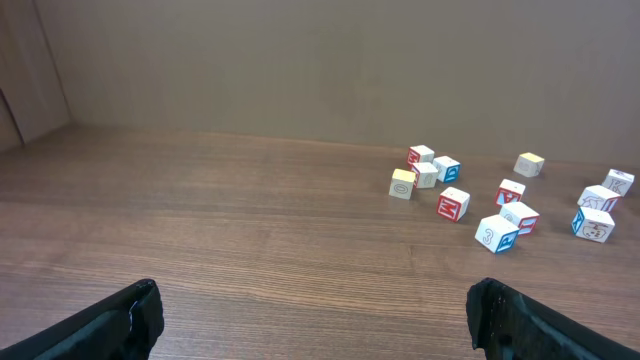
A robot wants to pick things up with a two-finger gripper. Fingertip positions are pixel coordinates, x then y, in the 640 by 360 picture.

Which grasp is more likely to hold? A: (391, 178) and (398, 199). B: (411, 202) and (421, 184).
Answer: A

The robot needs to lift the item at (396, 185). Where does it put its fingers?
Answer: [[384, 184], [419, 193]]

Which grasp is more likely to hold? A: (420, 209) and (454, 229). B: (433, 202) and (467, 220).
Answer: B

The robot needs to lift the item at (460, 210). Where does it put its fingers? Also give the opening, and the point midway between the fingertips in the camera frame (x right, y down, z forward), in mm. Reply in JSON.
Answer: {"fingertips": [[433, 201], [470, 218]], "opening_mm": 53, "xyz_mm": [176, 38, 434]}

